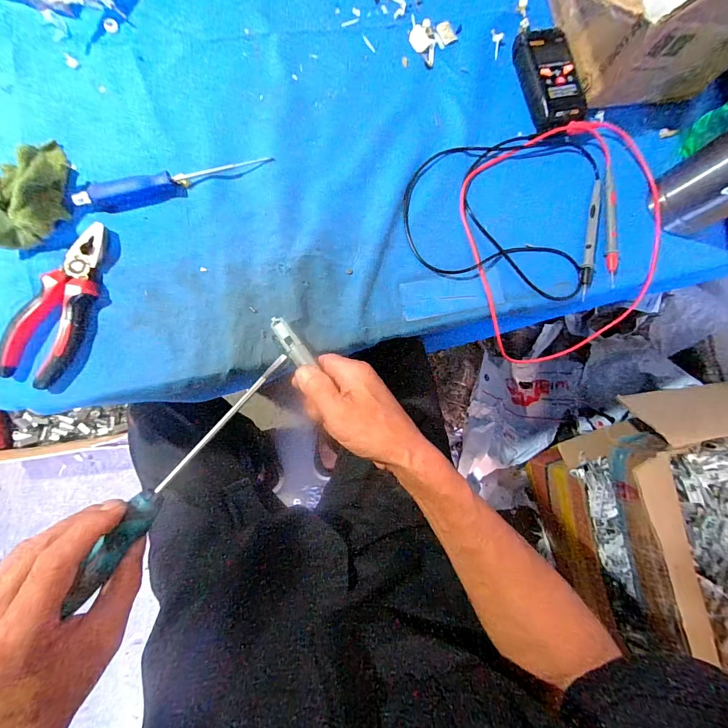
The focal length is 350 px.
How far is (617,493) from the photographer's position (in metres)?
0.74

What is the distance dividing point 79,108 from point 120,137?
48 mm

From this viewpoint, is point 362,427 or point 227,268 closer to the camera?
point 362,427

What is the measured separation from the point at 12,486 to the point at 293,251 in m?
1.07

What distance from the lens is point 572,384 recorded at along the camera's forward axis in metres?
0.95

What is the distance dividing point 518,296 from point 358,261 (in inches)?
7.16

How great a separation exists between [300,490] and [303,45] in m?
0.90

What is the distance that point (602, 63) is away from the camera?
385 mm

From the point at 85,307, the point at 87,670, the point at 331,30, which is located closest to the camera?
the point at 87,670

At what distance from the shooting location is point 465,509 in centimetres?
29.4

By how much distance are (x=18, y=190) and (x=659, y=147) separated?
27.46 inches

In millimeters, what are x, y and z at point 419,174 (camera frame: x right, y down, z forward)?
(62, -210, 389)

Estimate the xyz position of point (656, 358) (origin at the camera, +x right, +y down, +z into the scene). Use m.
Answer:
(0.691, -0.013, 0.830)

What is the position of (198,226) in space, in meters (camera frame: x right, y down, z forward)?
(-0.171, -0.141, 0.362)

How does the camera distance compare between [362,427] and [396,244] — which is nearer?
[362,427]

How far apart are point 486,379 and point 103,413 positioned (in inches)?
39.26

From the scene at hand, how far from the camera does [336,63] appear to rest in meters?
0.40

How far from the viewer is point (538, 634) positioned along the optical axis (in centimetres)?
27.3

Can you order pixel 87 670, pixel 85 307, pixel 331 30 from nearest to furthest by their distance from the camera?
pixel 87 670 < pixel 85 307 < pixel 331 30

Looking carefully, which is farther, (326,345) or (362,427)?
(326,345)

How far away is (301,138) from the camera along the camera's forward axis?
1.245 ft

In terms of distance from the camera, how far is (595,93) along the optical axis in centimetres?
40.1

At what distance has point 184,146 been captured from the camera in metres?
0.37
